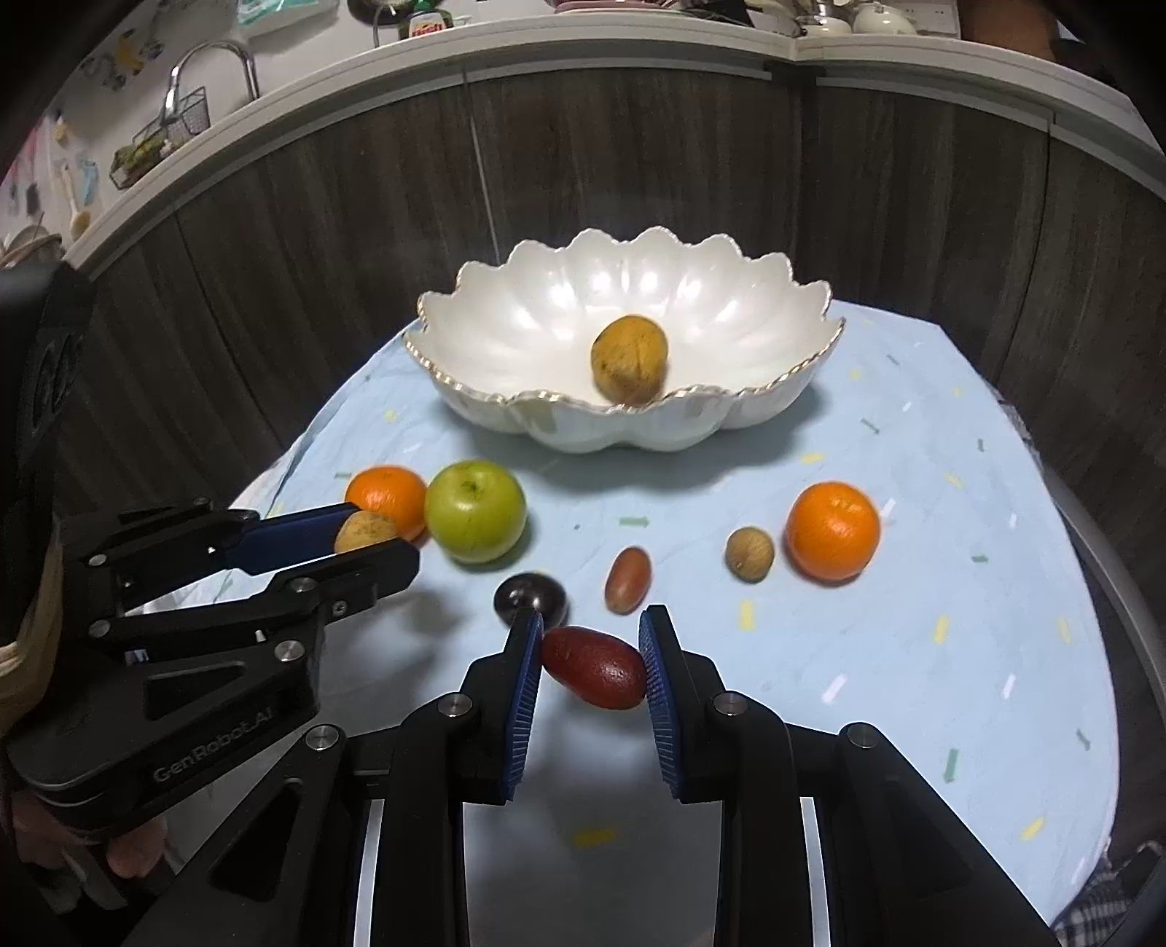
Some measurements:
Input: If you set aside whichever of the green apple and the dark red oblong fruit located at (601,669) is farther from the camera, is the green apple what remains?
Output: no
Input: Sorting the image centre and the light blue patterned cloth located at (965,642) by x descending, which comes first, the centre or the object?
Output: the object
